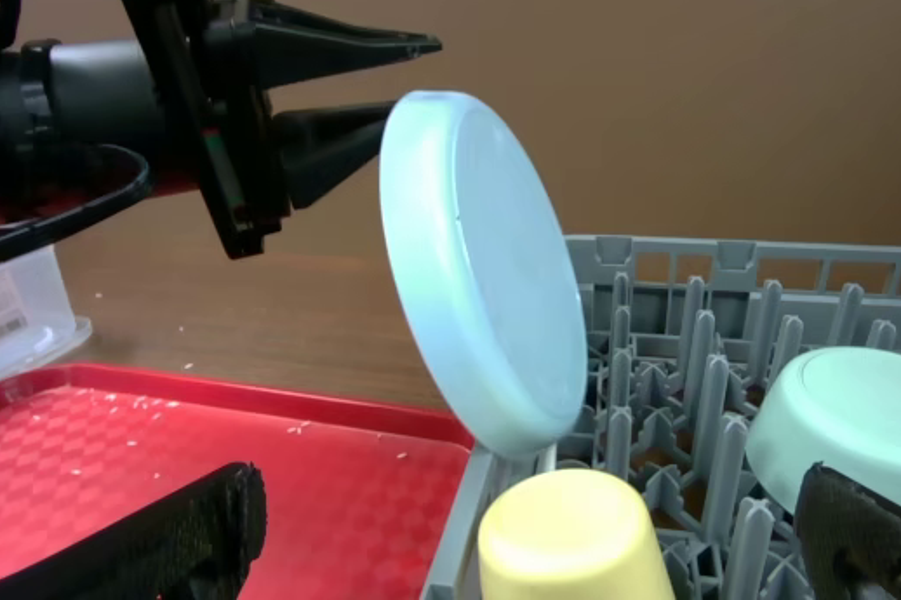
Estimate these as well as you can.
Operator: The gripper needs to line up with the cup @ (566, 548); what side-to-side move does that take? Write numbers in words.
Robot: Right: one centimetre.
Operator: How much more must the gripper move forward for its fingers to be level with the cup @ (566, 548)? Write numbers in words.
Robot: Five centimetres.
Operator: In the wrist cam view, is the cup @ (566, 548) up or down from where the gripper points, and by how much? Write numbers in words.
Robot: Down: seven centimetres.
